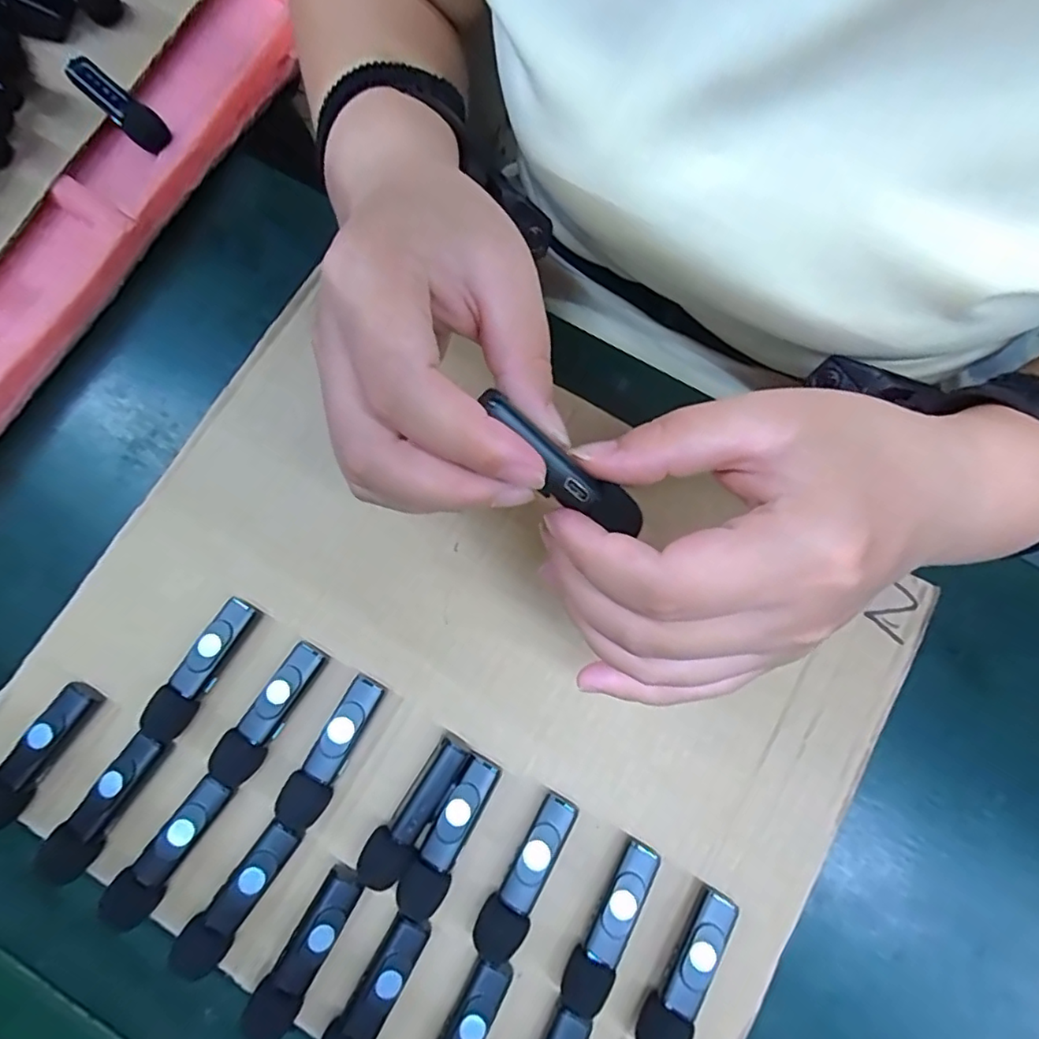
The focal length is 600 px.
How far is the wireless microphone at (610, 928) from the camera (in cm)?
24.4
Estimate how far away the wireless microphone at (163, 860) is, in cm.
25.1
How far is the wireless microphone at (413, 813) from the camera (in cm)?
25.5
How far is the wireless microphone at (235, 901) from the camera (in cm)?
24.8
